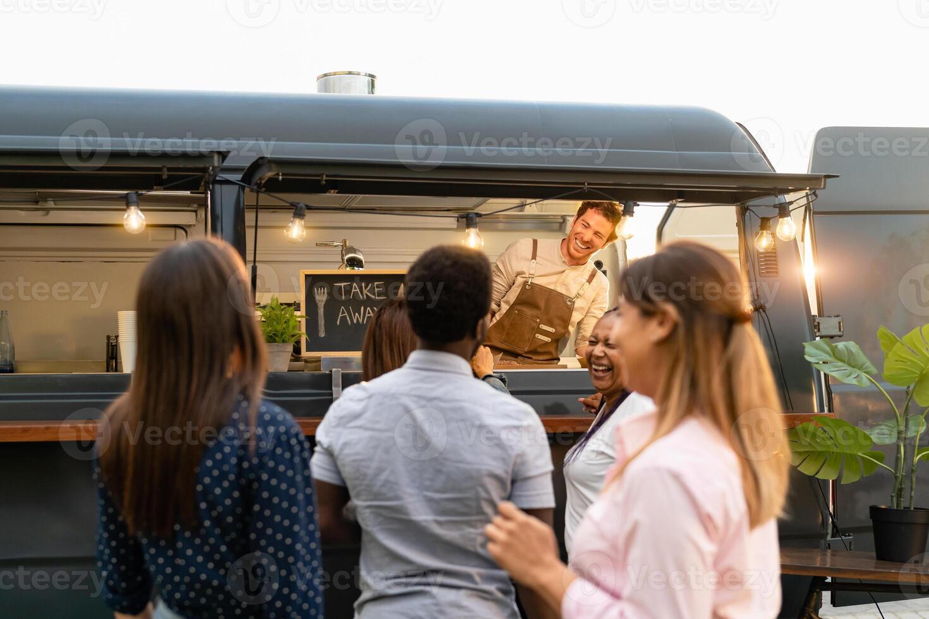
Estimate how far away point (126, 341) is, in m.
4.986
